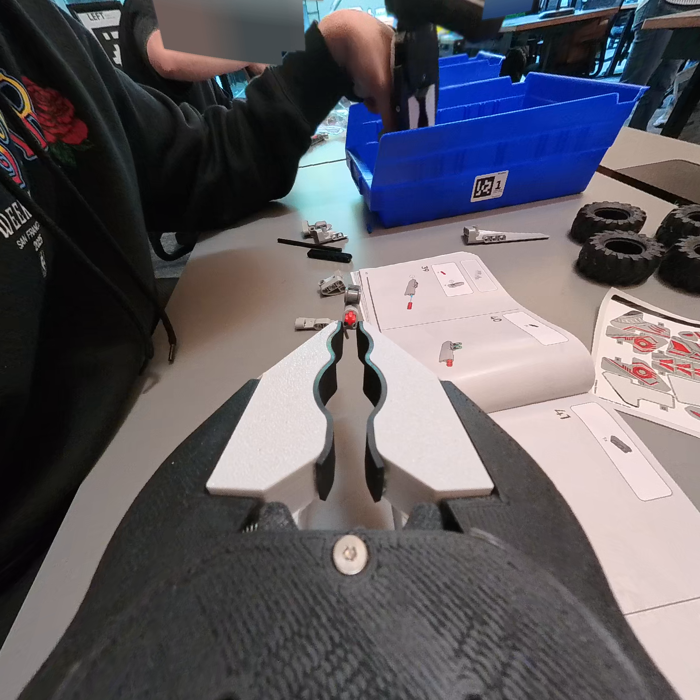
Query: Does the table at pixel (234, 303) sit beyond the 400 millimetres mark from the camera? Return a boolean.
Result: False
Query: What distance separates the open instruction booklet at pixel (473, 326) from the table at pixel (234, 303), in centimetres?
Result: 22.9 centimetres or so.
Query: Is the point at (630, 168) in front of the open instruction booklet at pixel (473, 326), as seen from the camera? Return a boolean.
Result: False
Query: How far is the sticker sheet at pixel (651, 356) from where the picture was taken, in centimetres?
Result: It's 20.2 centimetres away.
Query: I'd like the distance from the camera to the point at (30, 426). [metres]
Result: About 0.177 metres.
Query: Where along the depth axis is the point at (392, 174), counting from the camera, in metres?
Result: 0.322 metres.
